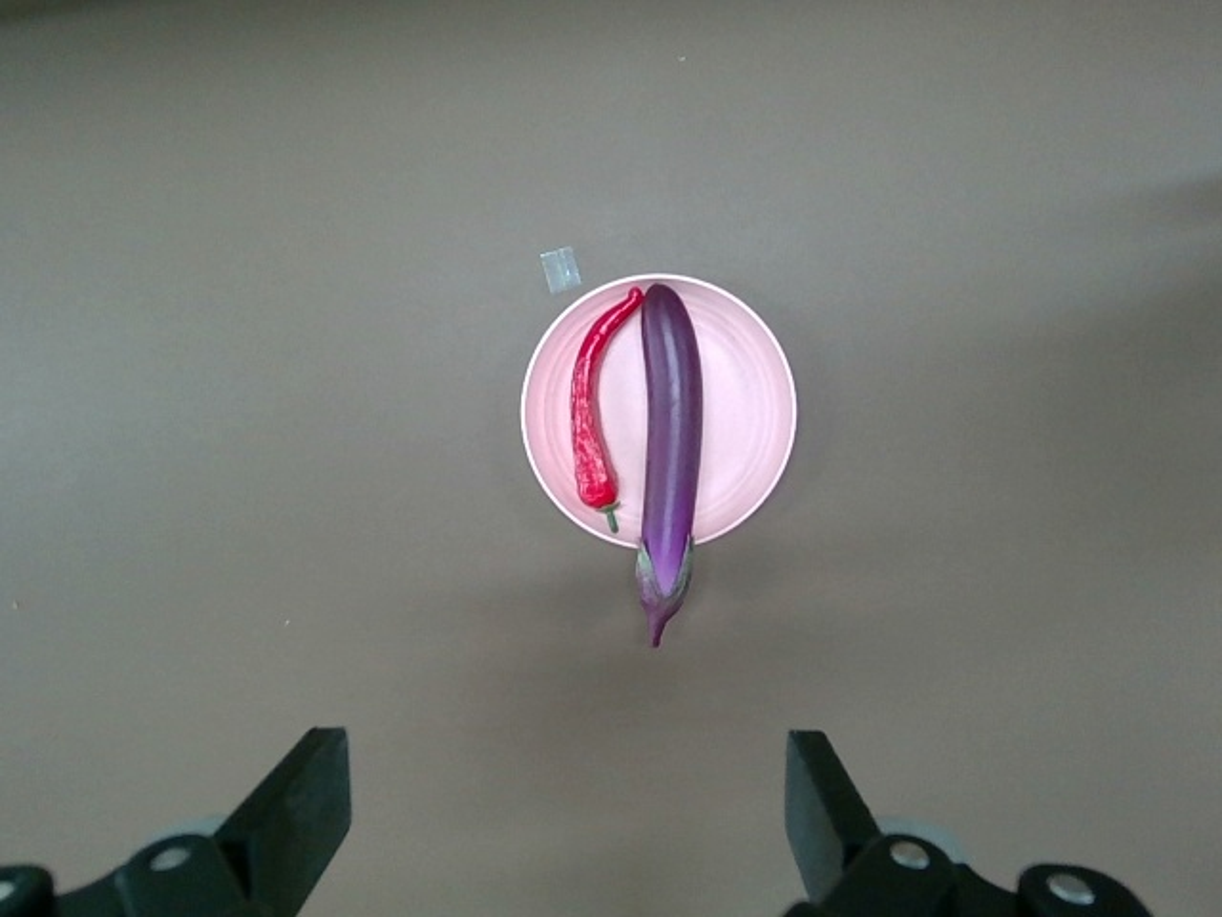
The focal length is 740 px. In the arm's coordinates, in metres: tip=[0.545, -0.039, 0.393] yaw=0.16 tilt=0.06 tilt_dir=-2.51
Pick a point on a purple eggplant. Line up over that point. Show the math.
Purple eggplant: pixel (671, 430)
Spot straight below the gripper: (632, 488)
Error right in the image ~ 0.030 m
Error up in the image ~ 0.046 m
Image right, in the arm's axes = (cos(yaw), sin(yaw)) = (cos(0.16), sin(0.16)) = (0.987, 0.159)
Image up, in the arm's axes = (-sin(yaw), cos(yaw)) = (-0.159, 0.987)
Move = error right * image right + error up * image up = 0.030 * (0.987, 0.159) + 0.046 * (-0.159, 0.987) = (0.022, 0.050) m
Goal = tip + move = (0.545, -0.039) + (0.022, 0.050) = (0.567, 0.011) m
Distance to move = sqrt(0.022**2 + 0.050**2) = 0.055 m
Already lined up (within 0.02 m)? 0.055 >= 0.02, so no
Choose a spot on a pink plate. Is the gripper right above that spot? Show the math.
Pink plate: pixel (747, 409)
Spot straight below the gripper: (632, 488)
Error right in the image ~ 0.086 m
Error up in the image ~ 0.058 m
Image right, in the arm's axes = (cos(yaw), sin(yaw)) = (cos(0.16), sin(0.16)) = (0.987, 0.159)
Image up, in the arm's axes = (-sin(yaw), cos(yaw)) = (-0.159, 0.987)
Move = error right * image right + error up * image up = 0.086 * (0.987, 0.159) + 0.058 * (-0.159, 0.987) = (0.076, 0.071) m
Goal = tip + move = (0.545, -0.039) + (0.076, 0.071) = (0.621, 0.032) m
Distance to move = sqrt(0.076**2 + 0.071**2) = 0.104 m
Lined up (within 0.02 m)? 0.104 >= 0.02, so no
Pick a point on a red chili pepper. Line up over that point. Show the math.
Red chili pepper: pixel (585, 405)
Spot straight below the gripper: (632, 488)
Error right in the image ~ -0.031 m
Error up in the image ~ 0.063 m
Image right, in the arm's axes = (cos(yaw), sin(yaw)) = (cos(0.16), sin(0.16)) = (0.987, 0.159)
Image up, in the arm's axes = (-sin(yaw), cos(yaw)) = (-0.159, 0.987)
Move = error right * image right + error up * image up = -0.031 * (0.987, 0.159) + 0.063 * (-0.159, 0.987) = (-0.041, 0.057) m
Goal = tip + move = (0.545, -0.039) + (-0.041, 0.057) = (0.504, 0.018) m
Distance to move = sqrt((-0.041)**2 + 0.057**2) = 0.070 m
Already lined up (within 0.02 m)? 0.070 >= 0.02, so no
